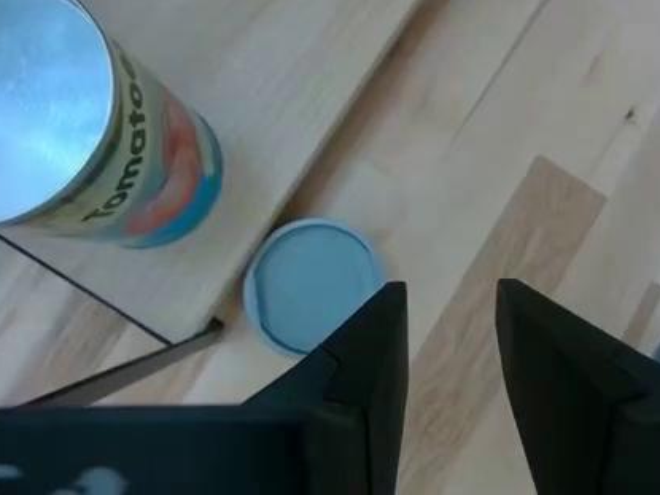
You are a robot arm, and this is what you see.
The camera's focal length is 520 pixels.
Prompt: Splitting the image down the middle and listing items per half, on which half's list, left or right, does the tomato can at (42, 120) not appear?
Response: Right.

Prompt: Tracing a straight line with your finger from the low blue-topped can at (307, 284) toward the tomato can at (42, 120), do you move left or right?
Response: Left.

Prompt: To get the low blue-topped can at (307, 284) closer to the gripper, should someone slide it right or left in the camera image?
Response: Right.

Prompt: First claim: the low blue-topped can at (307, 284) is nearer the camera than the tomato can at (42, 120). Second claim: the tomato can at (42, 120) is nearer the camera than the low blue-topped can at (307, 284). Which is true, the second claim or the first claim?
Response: The second claim.

